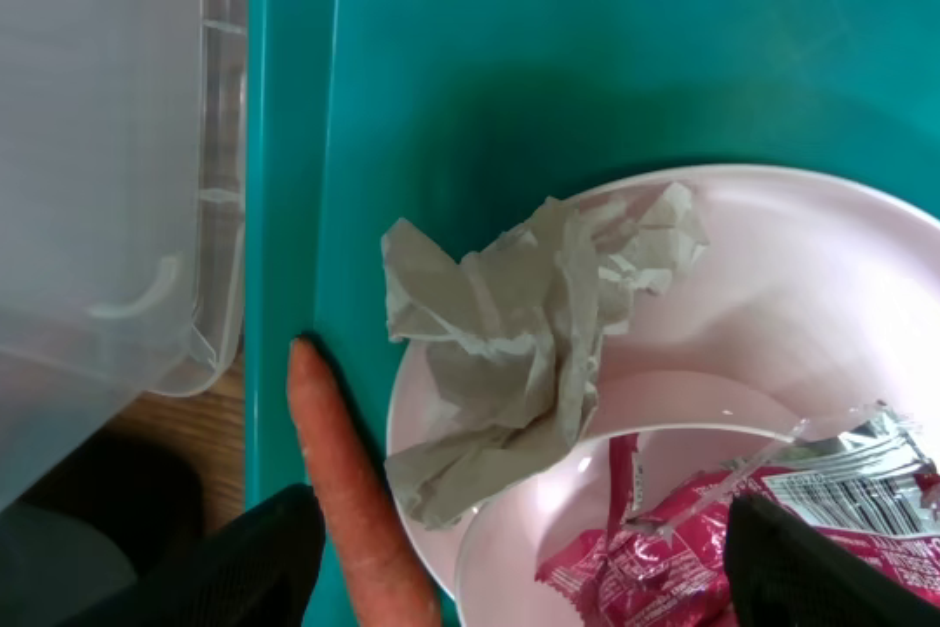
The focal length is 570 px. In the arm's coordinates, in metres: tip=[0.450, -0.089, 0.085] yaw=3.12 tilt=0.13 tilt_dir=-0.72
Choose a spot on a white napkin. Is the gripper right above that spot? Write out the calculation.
White napkin: at (510, 312)
Spot straight below the gripper: (529, 457)
Gap right in the picture ~ -0.005 m
Gap up in the picture ~ 0.026 m
Picture right, in the arm's axes = (cos(yaw), sin(yaw)) = (cos(3.12), sin(3.12)) = (-1.000, 0.022)
Picture up, in the arm's axes = (-sin(yaw), cos(yaw)) = (-0.022, -1.000)
Move = gap right * picture right + gap up * picture up = -0.005 * (-1.000, 0.022) + 0.026 * (-0.022, -1.000) = (0.004, -0.026) m
New position = tip + move = (0.450, -0.089) + (0.004, -0.026) = (0.454, -0.115) m
Length of the move = sqrt(0.004**2 + (-0.026)**2) = 0.026 m
Lined up (within 0.02 m)? 0.026 >= 0.02, so no
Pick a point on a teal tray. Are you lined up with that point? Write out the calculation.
Teal tray: at (444, 110)
Spot straight below the gripper: (529, 457)
Gap right in the picture ~ -0.030 m
Gap up in the picture ~ 0.062 m
Picture right, in the arm's axes = (cos(yaw), sin(yaw)) = (cos(3.12), sin(3.12)) = (-1.000, 0.022)
Picture up, in the arm's axes = (-sin(yaw), cos(yaw)) = (-0.022, -1.000)
Move = gap right * picture right + gap up * picture up = -0.030 * (-1.000, 0.022) + 0.062 * (-0.022, -1.000) = (0.029, -0.063) m
New position = tip + move = (0.450, -0.089) + (0.029, -0.063) = (0.479, -0.152) m
Length of the move = sqrt(0.029**2 + (-0.063)**2) = 0.069 m
Lined up (within 0.02 m)? 0.069 >= 0.02, so no
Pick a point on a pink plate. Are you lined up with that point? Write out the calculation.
Pink plate: at (843, 307)
Spot straight below the gripper: (529, 457)
Gap right in the picture ~ 0.079 m
Gap up in the picture ~ 0.015 m
Picture right, in the arm's axes = (cos(yaw), sin(yaw)) = (cos(3.12), sin(3.12)) = (-1.000, 0.022)
Picture up, in the arm's axes = (-sin(yaw), cos(yaw)) = (-0.022, -1.000)
Move = gap right * picture right + gap up * picture up = 0.079 * (-1.000, 0.022) + 0.015 * (-0.022, -1.000) = (-0.079, -0.013) m
New position = tip + move = (0.450, -0.089) + (-0.079, -0.013) = (0.371, -0.102) m
Length of the move = sqrt((-0.079)**2 + (-0.013)**2) = 0.080 m
Lined up (within 0.02 m)? 0.080 >= 0.02, so no
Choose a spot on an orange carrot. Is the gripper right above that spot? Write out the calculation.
Orange carrot: at (394, 600)
Spot straight below the gripper: (529, 457)
Gap right in the picture ~ -0.050 m
Gap up in the picture ~ -0.097 m
Picture right, in the arm's axes = (cos(yaw), sin(yaw)) = (cos(3.12), sin(3.12)) = (-1.000, 0.022)
Picture up, in the arm's axes = (-sin(yaw), cos(yaw)) = (-0.022, -1.000)
Move = gap right * picture right + gap up * picture up = -0.050 * (-1.000, 0.022) + (-0.097) * (-0.022, -1.000) = (0.052, 0.096) m
New position = tip + move = (0.450, -0.089) + (0.052, 0.096) = (0.502, 0.007) m
Length of the move = sqrt(0.052**2 + 0.096**2) = 0.109 m
Lined up (within 0.02 m)? 0.109 >= 0.02, so no
